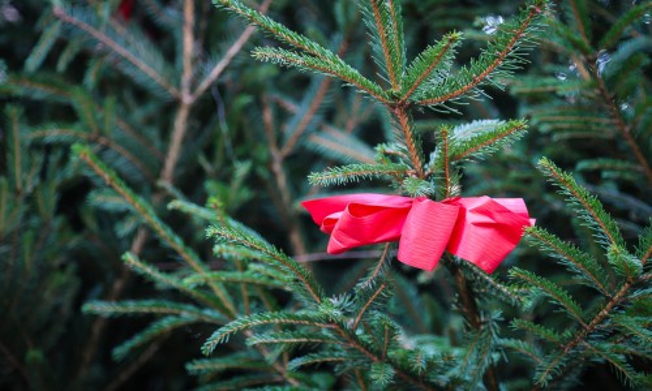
What's the camera's distance to the pine branch seen at (151, 220) (centimetres)? Leave out the unit. -> 67.8
How far does the satin ribbon seen at (424, 227) lie from the point of view of this shot (centimetres)? Leave out the unit. -> 51.3
Tell me which of the point at (88, 136) and the point at (588, 120) is more distant from the lens. -> point at (88, 136)
Range to the point at (14, 136) (centimetres)? Leave out the unit. -> 82.3
depth of the point at (107, 129)
Use centimetres. Leave out the unit. -> 86.2
Let me check the distance from the satin ribbon seen at (424, 227) to the pine branch seen at (151, 220). Use centimetres. Leave out the unit. -> 27.1
How far would I have to move to get from the point at (107, 129) to the point at (588, 120) in a straight line (centimetres)? Leave out the unit. -> 50.2
